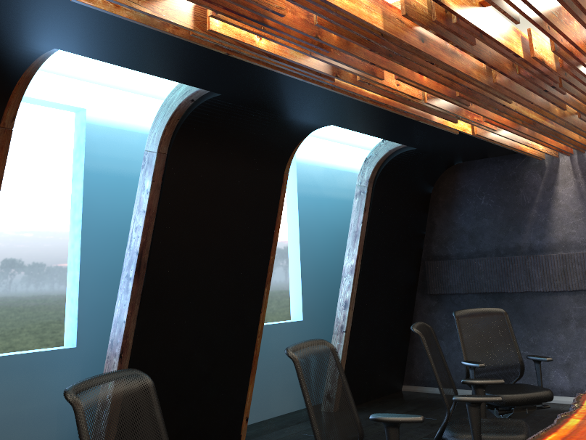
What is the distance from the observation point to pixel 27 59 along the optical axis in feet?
13.2

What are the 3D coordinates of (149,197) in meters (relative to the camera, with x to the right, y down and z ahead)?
(-1.21, -0.20, 5.41)

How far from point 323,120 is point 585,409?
3414 millimetres

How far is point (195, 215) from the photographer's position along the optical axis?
19.0ft

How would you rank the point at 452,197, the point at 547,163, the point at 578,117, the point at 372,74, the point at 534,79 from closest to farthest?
the point at 372,74, the point at 534,79, the point at 578,117, the point at 547,163, the point at 452,197

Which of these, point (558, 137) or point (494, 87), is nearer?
point (494, 87)

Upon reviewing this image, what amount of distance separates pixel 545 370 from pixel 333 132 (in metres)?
4.02

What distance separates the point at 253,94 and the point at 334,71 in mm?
986

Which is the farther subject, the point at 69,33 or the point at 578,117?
the point at 578,117

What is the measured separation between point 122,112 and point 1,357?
2.55 m

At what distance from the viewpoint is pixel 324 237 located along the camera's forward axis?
9.13 meters

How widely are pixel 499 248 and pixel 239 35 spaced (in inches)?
236

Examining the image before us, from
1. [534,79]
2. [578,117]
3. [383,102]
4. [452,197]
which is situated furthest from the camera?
[452,197]

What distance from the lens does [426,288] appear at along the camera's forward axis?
9217 millimetres

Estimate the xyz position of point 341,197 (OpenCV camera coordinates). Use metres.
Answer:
(0.72, -0.35, 9.56)

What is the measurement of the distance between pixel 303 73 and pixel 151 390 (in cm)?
238

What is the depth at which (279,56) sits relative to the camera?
154 inches

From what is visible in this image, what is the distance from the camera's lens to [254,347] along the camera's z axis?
266 inches

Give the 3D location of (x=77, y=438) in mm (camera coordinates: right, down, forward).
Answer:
(-1894, 1881, 5991)

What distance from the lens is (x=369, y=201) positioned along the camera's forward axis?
802cm

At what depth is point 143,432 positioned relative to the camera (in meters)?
2.61

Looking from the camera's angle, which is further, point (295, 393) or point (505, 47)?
point (295, 393)

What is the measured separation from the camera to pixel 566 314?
8018 millimetres
